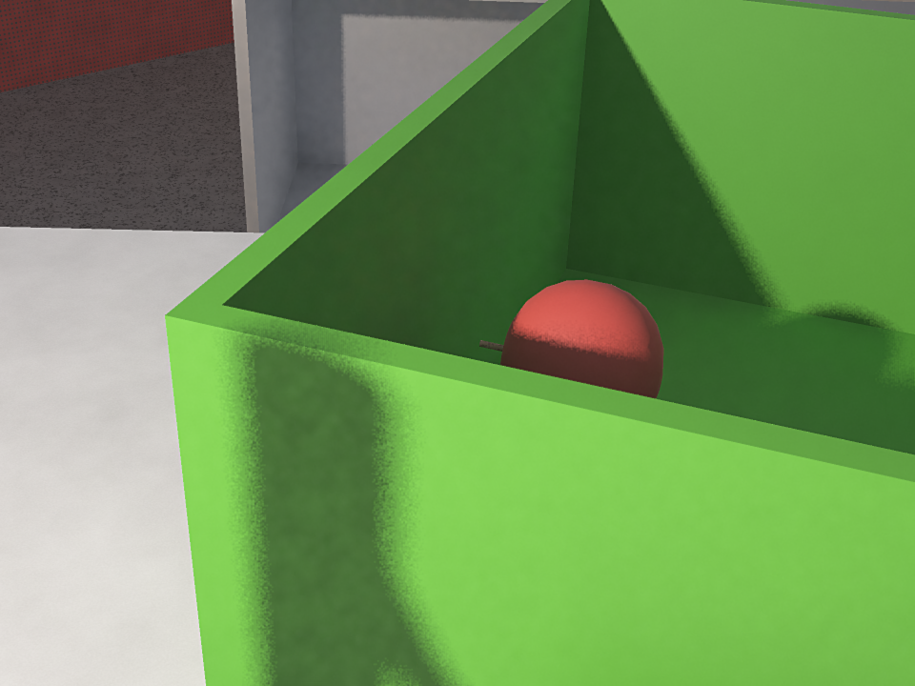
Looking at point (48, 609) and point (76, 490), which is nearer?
point (48, 609)

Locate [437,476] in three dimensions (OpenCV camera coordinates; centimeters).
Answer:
(-0.5, 3.3, 28.8)

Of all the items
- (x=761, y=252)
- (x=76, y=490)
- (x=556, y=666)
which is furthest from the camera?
(x=761, y=252)

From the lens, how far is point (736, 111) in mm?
614

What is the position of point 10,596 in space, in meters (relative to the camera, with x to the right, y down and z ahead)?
(-0.171, 0.097, 0.446)

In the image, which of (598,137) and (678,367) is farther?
(598,137)

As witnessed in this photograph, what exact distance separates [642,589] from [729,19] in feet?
1.293

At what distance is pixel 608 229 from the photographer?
67.2 cm

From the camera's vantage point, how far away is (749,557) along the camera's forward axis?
10.52 inches

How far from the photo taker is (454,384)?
273mm

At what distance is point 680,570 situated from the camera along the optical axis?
27.6 centimetres

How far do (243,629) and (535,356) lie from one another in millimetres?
133

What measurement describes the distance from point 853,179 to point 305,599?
16.09 inches

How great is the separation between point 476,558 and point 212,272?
1.387ft

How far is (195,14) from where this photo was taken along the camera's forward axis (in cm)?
408.1

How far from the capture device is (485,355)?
0.558m

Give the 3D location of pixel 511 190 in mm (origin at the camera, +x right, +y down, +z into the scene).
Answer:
(25, -71, 542)

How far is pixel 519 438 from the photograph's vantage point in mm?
274

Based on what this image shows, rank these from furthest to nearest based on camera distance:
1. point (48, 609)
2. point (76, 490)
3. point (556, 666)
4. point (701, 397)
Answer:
point (701, 397) → point (76, 490) → point (48, 609) → point (556, 666)

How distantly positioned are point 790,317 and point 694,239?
69 mm

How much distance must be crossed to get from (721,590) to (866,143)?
391 millimetres

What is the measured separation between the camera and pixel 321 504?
307 mm
